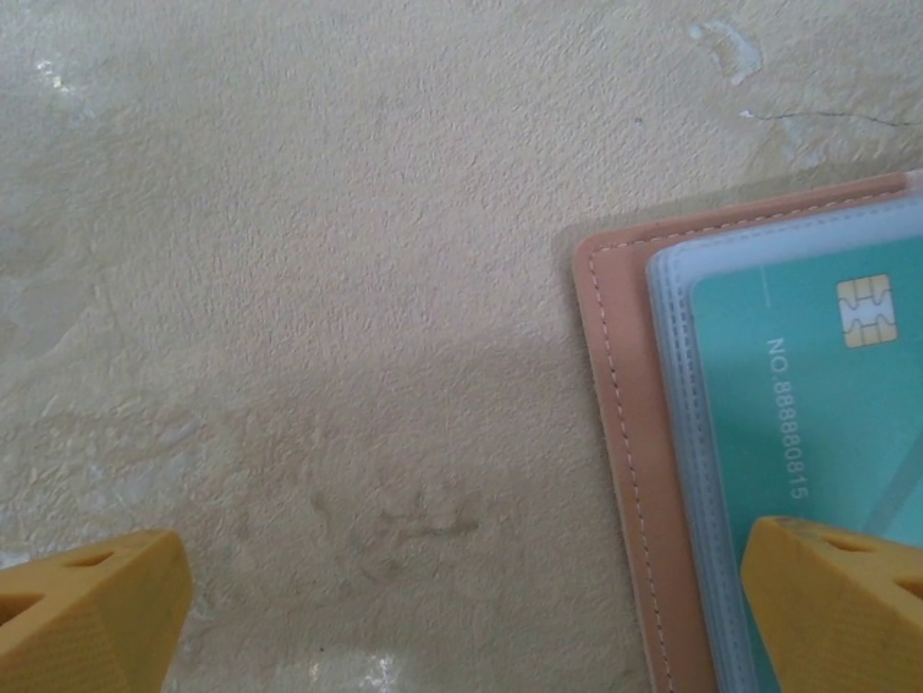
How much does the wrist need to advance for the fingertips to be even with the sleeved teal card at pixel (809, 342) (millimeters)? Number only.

15

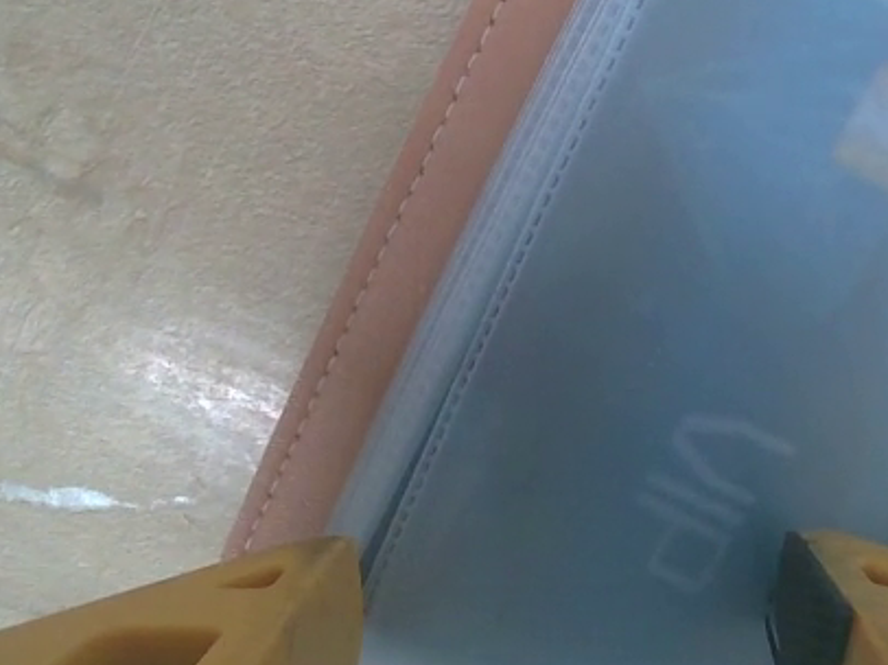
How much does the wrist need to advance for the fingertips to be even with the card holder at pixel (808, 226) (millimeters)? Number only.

11

